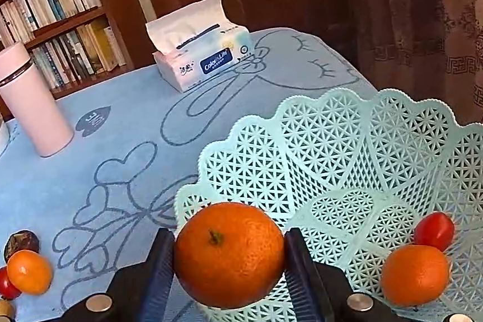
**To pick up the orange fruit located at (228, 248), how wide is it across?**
3.6 centimeters

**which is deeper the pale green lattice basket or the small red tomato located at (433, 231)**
the pale green lattice basket

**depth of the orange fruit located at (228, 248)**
10.3 centimeters

